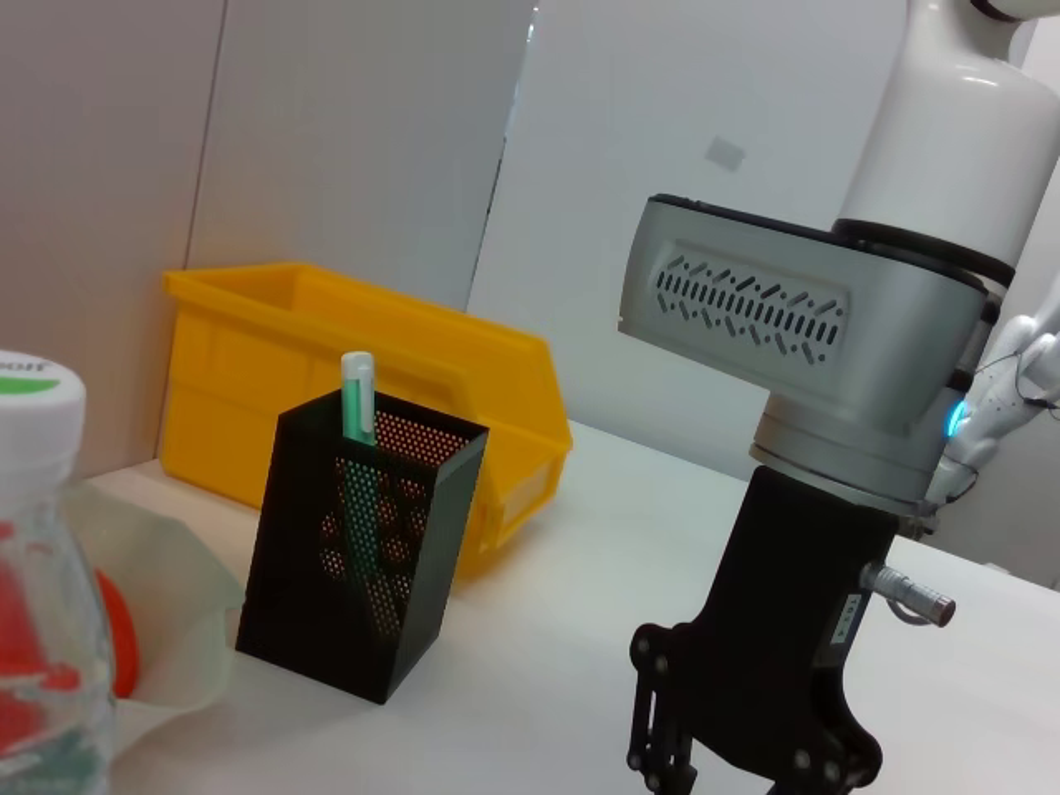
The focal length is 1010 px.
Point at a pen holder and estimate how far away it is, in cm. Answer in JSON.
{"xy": [361, 525], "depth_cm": 41.3}
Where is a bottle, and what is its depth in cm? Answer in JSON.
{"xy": [57, 658], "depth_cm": 19.2}
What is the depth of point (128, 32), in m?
0.494
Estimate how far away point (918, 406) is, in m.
0.274
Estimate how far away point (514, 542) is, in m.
0.630
